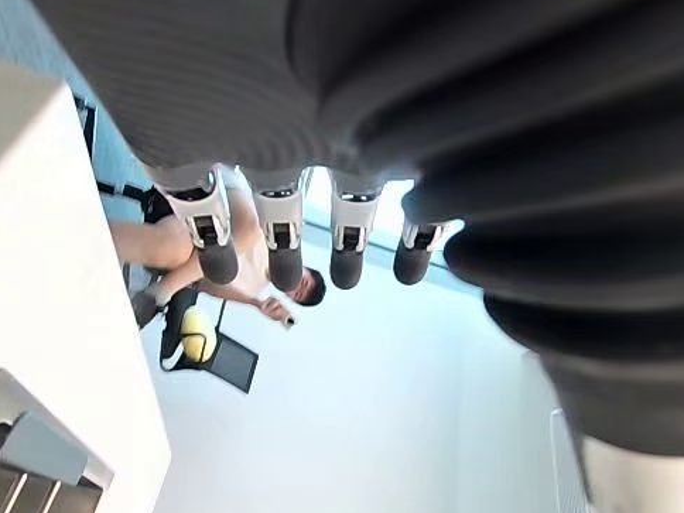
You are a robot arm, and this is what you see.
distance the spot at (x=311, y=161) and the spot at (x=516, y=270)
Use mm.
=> About 46 mm.
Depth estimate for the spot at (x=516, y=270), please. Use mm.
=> About 70 mm.
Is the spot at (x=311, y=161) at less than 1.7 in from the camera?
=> No.
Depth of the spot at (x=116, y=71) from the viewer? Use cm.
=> About 7.3 cm.
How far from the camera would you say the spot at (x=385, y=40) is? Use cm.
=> About 5.7 cm.
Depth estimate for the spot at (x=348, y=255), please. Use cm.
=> About 18.6 cm.
